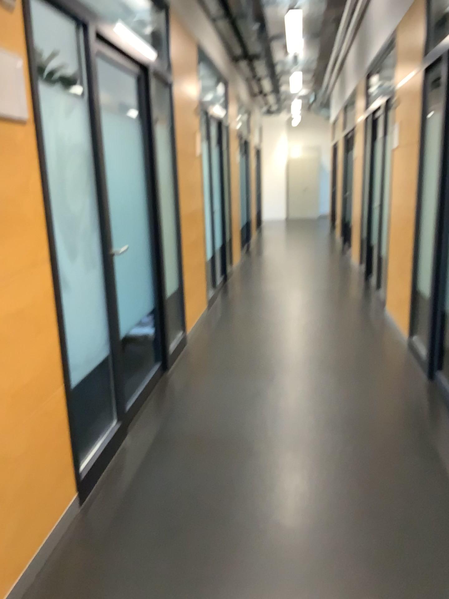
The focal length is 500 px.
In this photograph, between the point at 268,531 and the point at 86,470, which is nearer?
the point at 268,531

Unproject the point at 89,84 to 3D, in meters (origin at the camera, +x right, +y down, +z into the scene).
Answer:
(-0.63, -0.99, 2.33)

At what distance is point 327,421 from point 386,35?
3.68m

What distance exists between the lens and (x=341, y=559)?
1.84 metres

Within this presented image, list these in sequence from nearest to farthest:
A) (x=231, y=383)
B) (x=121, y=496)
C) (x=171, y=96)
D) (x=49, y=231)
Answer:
(x=49, y=231) < (x=121, y=496) < (x=231, y=383) < (x=171, y=96)

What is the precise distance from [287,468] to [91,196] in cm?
161

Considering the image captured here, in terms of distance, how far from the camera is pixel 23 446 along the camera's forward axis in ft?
5.71

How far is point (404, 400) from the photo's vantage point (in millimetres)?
3088

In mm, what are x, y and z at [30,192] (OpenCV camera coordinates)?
(-688, -373, 1776)

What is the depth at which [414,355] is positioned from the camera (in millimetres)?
3664

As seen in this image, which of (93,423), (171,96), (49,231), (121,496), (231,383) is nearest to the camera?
(49,231)

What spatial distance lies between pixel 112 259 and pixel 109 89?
6.61 ft

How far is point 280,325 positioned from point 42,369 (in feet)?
9.96

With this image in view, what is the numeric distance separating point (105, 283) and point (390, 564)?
1.73 metres

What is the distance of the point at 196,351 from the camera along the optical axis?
13.3 feet

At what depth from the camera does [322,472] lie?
2.37 m

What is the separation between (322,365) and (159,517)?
1.91 m

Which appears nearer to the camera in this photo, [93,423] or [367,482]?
[367,482]

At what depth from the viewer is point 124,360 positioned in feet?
12.7

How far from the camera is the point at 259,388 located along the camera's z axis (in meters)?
3.31

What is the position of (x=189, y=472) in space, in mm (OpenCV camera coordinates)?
(-171, 831, 2395)

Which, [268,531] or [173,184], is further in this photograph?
[173,184]

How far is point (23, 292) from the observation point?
68.2 inches
